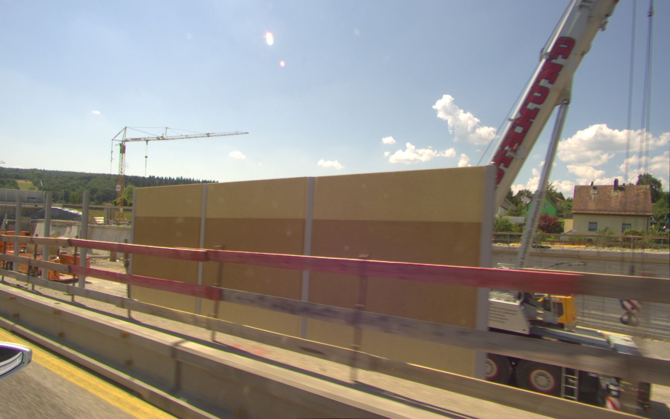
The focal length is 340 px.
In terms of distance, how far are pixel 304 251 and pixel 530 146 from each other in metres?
8.69

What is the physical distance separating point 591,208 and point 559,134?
1969 inches

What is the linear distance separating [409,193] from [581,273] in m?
22.2

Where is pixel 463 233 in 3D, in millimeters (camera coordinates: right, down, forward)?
(2981, 385, 7949)

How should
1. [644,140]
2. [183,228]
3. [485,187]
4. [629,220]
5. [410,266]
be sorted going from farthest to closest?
[629,220], [183,228], [644,140], [410,266], [485,187]

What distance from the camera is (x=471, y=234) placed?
786 cm

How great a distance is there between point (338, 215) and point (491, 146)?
7.17 m

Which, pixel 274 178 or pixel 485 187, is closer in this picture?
pixel 485 187

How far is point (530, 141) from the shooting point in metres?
12.0

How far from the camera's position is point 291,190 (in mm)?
10728

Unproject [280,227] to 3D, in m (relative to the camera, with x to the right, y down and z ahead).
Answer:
(-1.75, 0.36, 10.95)

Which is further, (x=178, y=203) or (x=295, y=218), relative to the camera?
(x=178, y=203)

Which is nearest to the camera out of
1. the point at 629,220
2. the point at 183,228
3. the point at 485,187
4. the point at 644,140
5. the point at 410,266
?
the point at 485,187

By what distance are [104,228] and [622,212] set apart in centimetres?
8319

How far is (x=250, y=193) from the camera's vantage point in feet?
38.5

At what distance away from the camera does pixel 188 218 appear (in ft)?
44.3

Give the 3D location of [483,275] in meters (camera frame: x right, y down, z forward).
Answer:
(3.33, 1.29, 7.70)

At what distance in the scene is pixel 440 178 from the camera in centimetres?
828

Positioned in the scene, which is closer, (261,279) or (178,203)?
(261,279)

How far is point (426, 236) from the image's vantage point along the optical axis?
8.43m

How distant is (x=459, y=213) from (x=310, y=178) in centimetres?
446

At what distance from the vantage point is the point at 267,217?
37.0ft

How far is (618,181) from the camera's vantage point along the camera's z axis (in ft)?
170
